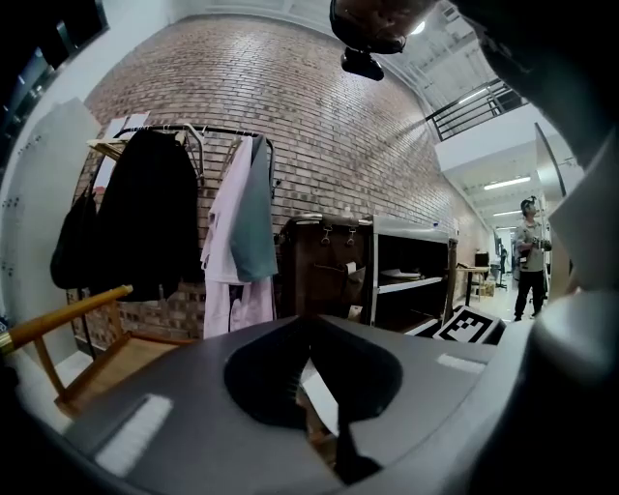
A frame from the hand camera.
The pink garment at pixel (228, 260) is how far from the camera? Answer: 358 mm
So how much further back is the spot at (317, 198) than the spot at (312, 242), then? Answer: 470 mm
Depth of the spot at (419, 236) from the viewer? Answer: 654 mm
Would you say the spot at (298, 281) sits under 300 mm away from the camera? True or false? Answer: false
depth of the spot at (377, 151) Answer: 1283 mm
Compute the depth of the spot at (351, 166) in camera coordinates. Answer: 1126 mm
